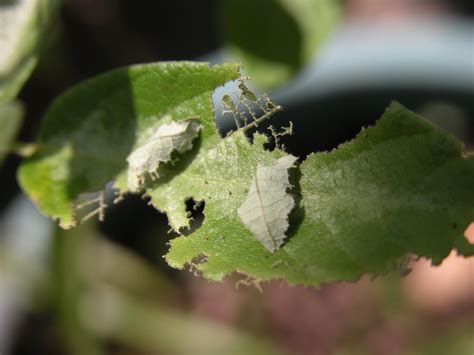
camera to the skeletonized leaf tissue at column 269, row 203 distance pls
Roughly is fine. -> 14 cm.
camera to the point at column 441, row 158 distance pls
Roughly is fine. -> 13 cm.
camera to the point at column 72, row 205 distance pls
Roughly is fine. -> 15 cm.
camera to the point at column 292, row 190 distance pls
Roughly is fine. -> 14 cm.
